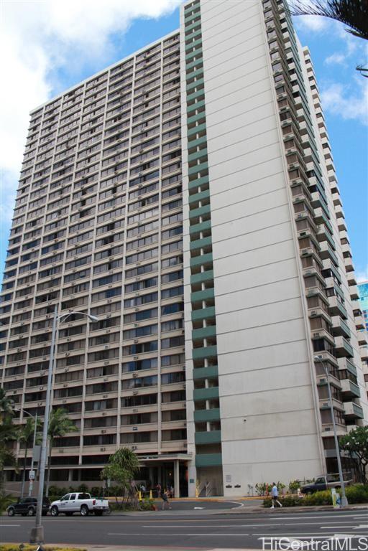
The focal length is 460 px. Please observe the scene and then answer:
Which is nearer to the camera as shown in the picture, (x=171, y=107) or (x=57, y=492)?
(x=57, y=492)

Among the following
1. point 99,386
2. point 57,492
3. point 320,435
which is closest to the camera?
point 320,435

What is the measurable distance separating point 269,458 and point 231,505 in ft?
36.8

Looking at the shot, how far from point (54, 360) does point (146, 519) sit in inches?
1888

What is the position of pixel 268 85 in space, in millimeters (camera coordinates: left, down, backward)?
(-11566, -26037, -63625)

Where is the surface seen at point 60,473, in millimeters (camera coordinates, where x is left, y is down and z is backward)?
(17894, 28849, -67438)

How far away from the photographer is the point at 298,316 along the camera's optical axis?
50.3 meters

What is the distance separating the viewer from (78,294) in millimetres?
76438

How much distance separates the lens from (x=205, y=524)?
2339cm

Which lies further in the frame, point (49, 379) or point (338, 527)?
point (49, 379)

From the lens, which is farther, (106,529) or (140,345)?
(140,345)

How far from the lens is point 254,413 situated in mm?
50031

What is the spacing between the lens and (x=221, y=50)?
72.4 m

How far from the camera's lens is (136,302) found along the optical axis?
68500 mm

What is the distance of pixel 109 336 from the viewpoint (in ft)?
228

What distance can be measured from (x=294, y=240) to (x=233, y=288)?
359 inches

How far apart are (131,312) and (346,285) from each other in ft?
106

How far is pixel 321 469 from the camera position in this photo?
1761 inches

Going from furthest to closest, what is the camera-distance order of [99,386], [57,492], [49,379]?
1. [99,386]
2. [57,492]
3. [49,379]

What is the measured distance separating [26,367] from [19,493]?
1920 centimetres

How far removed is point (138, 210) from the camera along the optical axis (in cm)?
7512

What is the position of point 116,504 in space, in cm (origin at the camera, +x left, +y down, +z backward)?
(603, 2039, -4125)

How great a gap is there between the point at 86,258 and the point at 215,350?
32989 mm
